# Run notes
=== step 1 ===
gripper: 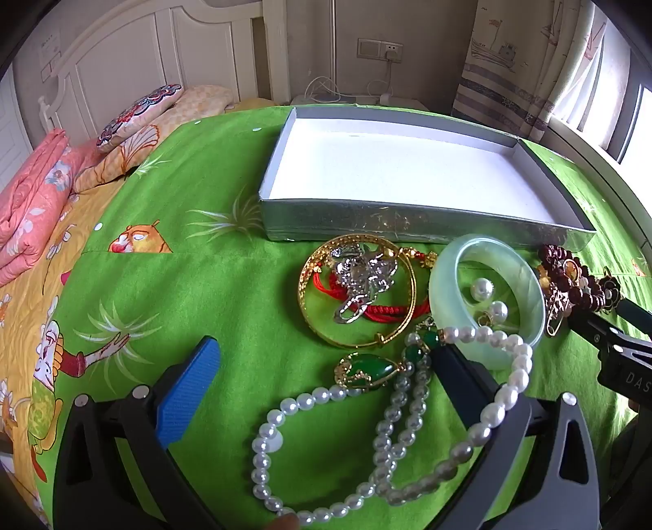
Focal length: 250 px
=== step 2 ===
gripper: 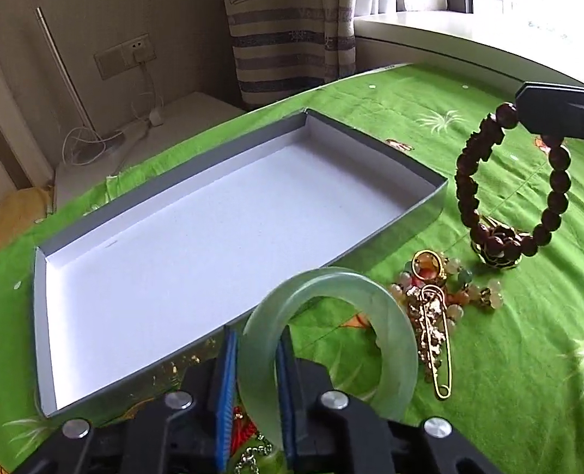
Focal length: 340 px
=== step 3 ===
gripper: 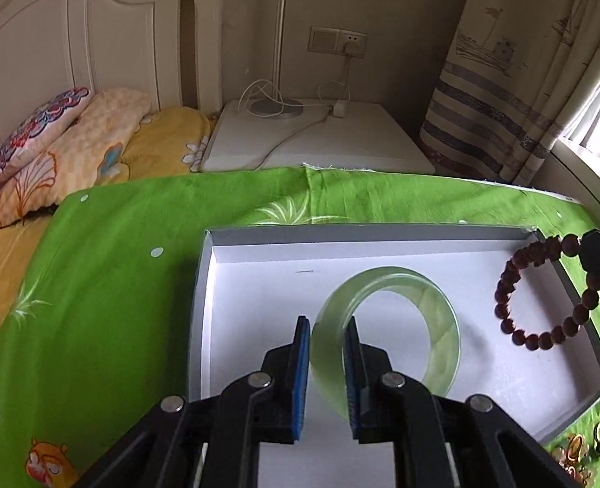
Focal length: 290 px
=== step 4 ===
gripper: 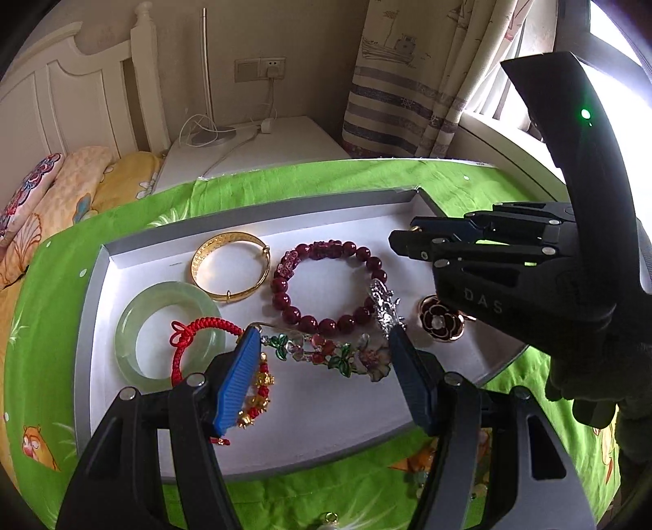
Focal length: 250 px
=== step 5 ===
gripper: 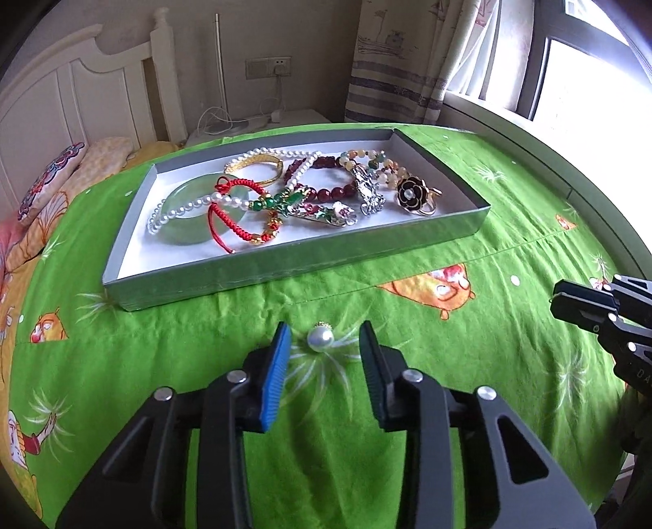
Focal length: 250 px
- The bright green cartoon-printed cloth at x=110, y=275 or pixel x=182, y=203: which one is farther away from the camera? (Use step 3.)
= pixel x=182, y=203
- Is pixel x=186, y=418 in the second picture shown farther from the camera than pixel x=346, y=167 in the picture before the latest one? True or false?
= false
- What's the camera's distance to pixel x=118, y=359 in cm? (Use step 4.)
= 10.4
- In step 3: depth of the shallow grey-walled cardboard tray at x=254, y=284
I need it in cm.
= 18.3
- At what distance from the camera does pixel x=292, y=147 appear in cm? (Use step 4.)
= 62.9
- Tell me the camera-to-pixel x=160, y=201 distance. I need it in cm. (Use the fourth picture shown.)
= 22.6
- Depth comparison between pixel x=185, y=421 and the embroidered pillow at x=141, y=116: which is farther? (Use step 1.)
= embroidered pillow at x=141, y=116
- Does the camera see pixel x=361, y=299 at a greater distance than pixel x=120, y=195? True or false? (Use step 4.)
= false
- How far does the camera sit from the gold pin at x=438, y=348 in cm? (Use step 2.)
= 16.0
